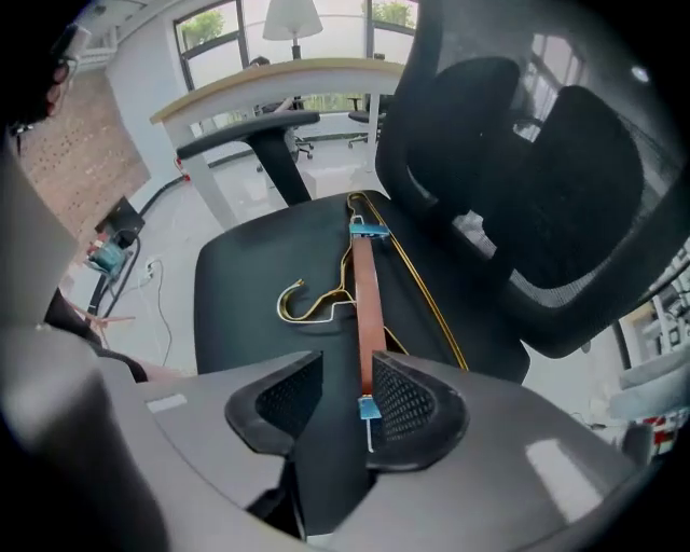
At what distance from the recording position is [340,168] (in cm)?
147.7

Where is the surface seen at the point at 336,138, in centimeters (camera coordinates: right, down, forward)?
(-13.9, -203.0, 206.6)

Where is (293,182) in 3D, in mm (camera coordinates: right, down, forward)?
(-110, -188, 309)

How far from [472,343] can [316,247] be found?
0.276 metres

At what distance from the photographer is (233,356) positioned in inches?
7.08

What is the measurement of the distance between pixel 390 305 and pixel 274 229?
246 mm

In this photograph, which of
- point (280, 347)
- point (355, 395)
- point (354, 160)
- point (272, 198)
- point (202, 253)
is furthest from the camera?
point (354, 160)

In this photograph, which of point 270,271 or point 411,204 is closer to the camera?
point 270,271

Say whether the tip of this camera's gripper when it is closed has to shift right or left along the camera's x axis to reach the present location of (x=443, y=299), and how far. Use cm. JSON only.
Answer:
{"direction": "right", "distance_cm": 15.1}

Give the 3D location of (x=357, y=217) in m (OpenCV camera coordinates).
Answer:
(0.021, -0.100, 0.288)

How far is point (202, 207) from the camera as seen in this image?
1.217m

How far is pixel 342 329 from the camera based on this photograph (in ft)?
0.662

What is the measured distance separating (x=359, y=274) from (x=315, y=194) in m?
1.234

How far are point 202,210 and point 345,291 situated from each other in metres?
1.769

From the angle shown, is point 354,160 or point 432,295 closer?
point 432,295

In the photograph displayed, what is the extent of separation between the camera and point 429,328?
7.87 inches

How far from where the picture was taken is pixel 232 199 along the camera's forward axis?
4.190 feet

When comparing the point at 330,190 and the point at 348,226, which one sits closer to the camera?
the point at 348,226

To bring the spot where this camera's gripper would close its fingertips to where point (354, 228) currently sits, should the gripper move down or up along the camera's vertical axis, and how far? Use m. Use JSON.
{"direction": "up", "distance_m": 0.120}

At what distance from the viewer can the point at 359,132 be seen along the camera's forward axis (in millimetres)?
2084

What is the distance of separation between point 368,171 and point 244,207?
46.67 inches

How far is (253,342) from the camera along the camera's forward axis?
191 mm

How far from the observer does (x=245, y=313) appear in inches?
8.31

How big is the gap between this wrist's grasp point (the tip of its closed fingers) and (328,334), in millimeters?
97

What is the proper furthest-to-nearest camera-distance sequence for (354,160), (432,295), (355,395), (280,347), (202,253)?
(354,160) → (202,253) → (432,295) → (280,347) → (355,395)

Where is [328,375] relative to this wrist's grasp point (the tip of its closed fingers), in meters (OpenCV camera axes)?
(-0.014, 0.069, 0.065)

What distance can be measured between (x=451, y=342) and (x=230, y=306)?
31.6cm
